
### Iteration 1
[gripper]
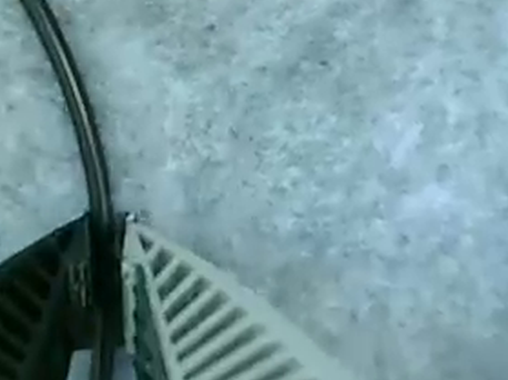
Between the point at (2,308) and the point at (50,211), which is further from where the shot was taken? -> The point at (50,211).
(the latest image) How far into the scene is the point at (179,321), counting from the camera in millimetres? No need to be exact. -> 108 mm.
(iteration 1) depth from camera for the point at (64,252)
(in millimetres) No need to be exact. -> 122 mm.

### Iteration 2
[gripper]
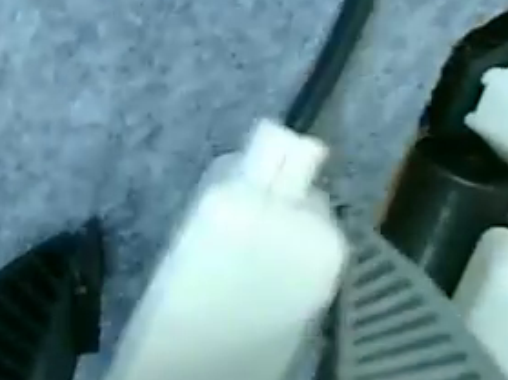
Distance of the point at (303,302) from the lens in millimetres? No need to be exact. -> 104 mm.
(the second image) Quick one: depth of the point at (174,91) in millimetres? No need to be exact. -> 108 mm.
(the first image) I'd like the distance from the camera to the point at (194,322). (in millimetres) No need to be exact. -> 107 mm.
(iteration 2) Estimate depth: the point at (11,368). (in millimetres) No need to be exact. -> 96 mm.
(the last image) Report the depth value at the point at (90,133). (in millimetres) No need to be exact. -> 104 mm.
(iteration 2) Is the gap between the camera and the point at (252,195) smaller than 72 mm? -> No.
